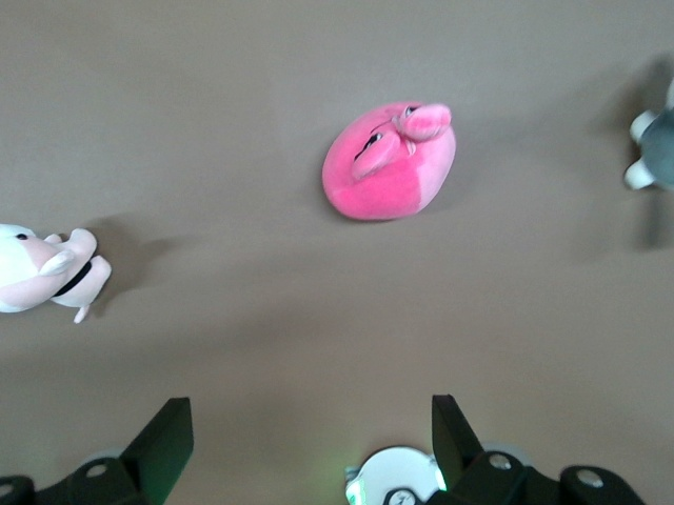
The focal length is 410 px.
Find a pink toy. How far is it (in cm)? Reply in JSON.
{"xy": [389, 169], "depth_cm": 49.7}
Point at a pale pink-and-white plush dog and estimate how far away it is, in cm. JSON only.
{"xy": [42, 268], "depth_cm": 52.0}
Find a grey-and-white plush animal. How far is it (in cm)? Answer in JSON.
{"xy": [655, 153], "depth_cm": 57.7}
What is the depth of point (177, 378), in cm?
70.1
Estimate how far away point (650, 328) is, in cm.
68.4
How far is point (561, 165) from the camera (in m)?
0.633
